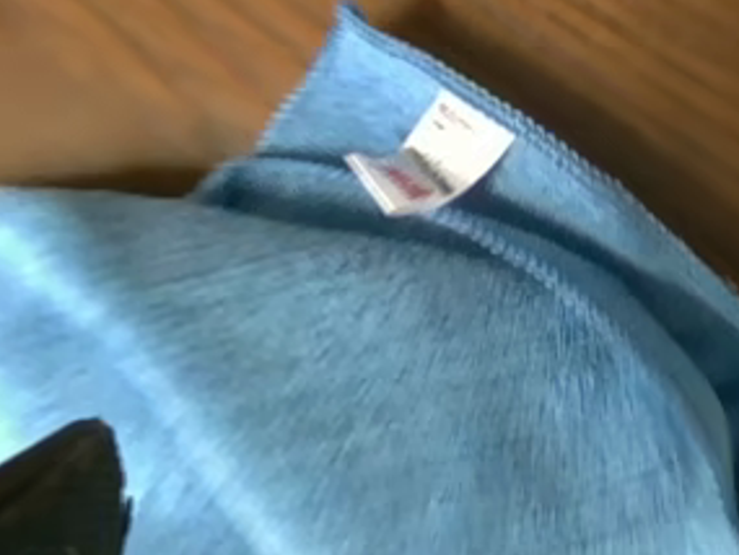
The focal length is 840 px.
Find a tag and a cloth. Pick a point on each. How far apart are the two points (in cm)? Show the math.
Tag: at (416, 180), depth ≈ 20.6 cm
Cloth: at (462, 413), depth ≈ 19.0 cm
Offset across the image ≈ 5.4 cm
Depth offset = 20.6 - 19.0 = 1.6 cm
Distance = √(offset across the image² + depth offset²) = √(5.4² + 1.6²) = 5.6 cm
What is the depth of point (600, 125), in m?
0.209
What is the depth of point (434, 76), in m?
0.202
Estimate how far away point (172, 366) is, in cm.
19.5
